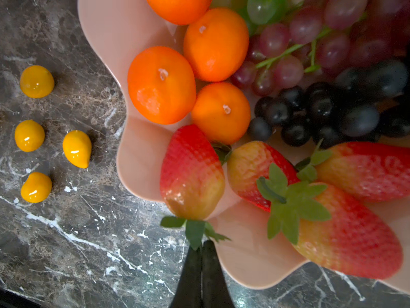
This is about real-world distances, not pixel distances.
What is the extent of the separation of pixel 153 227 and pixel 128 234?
0.037 meters

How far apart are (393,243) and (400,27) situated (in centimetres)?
10.3

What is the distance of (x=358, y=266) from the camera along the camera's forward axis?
8.5 centimetres

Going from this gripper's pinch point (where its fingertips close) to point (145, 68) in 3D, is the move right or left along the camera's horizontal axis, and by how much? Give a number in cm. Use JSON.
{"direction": "left", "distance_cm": 3.1}

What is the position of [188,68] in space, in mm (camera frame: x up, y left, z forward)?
(49, 10, 105)

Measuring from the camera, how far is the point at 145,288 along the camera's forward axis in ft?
0.738

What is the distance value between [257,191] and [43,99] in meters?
0.251

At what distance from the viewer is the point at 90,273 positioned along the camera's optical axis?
242 millimetres

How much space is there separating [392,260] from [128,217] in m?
0.221

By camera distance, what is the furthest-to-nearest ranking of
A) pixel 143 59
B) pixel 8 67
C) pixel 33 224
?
pixel 33 224 → pixel 8 67 → pixel 143 59

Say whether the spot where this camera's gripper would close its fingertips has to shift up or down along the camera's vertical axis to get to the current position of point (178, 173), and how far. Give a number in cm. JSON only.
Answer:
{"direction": "up", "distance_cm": 4.0}

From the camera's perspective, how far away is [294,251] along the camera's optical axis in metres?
0.115

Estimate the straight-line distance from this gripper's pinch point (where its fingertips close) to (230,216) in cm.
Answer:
3.9

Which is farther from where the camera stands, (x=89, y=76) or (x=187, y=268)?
(x=89, y=76)

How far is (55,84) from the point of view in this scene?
0.618 ft

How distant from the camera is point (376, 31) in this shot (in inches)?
3.64

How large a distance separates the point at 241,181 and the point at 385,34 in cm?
10.6

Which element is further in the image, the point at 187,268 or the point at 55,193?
the point at 55,193

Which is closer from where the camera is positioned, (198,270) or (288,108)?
(198,270)

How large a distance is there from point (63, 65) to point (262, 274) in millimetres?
257

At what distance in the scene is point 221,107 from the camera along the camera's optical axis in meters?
0.113

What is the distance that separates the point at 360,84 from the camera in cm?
8.9

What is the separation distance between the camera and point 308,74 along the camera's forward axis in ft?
0.390

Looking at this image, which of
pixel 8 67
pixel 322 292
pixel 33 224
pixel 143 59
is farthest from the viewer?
pixel 33 224

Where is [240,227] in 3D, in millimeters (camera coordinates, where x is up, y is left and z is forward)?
(-48, -25, 123)

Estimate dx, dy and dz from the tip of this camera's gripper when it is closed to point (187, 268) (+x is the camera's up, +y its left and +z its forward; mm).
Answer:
(4, 5, -22)

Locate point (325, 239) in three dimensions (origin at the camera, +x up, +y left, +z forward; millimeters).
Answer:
(-40, -60, 87)
